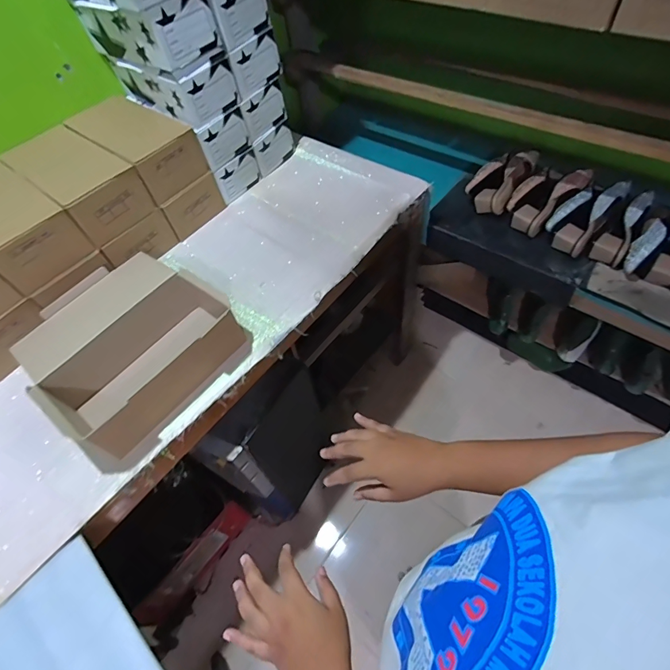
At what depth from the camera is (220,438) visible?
2.467ft

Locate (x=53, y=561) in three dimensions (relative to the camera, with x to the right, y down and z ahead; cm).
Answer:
(-38.4, 30.8, 55.5)

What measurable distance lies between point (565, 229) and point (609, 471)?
809 millimetres

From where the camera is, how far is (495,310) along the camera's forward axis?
4.096ft

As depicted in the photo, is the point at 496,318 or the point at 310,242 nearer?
the point at 310,242

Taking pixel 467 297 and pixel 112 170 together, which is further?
pixel 467 297

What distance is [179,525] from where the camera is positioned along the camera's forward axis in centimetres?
104.7

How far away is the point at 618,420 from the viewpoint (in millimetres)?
1326

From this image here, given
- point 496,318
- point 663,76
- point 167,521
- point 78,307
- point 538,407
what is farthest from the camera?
point 538,407

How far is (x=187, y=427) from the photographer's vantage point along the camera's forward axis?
2.114ft

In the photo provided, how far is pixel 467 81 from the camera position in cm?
108.6

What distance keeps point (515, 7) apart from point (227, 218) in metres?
0.66

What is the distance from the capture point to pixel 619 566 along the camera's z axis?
0.604ft

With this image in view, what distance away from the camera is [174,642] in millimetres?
1105

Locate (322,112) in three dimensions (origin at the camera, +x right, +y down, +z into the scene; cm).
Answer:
(-4.1, -74.0, 131.3)

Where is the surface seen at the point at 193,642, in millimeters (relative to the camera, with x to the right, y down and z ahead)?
(-388, 845, 1122)

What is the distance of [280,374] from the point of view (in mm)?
838

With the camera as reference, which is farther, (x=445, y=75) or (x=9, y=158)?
(x=445, y=75)

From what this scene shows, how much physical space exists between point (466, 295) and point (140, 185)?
1032mm

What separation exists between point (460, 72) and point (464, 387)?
3.347ft

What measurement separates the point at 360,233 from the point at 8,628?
818 millimetres

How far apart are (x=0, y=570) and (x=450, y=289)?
50.48 inches

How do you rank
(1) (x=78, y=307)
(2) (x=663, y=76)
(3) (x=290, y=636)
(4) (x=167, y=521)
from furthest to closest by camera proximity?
(4) (x=167, y=521)
(2) (x=663, y=76)
(1) (x=78, y=307)
(3) (x=290, y=636)
